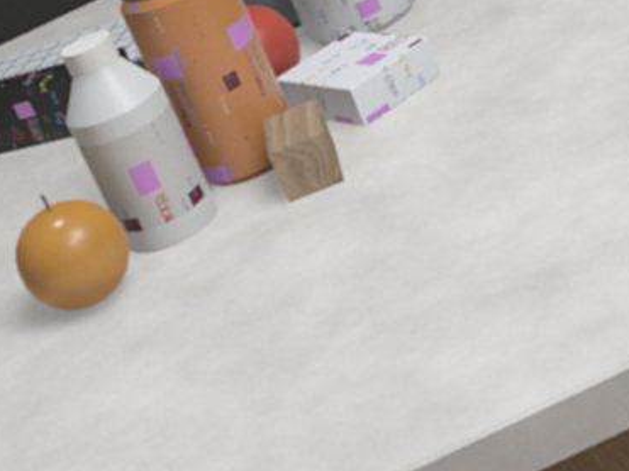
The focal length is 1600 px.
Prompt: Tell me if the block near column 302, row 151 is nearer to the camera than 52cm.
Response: No

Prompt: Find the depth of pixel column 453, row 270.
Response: About 77.2cm

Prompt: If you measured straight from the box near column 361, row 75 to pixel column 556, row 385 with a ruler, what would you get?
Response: About 36.2cm

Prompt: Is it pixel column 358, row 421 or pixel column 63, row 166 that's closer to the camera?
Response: Pixel column 358, row 421

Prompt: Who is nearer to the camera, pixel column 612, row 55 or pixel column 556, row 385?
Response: Pixel column 556, row 385

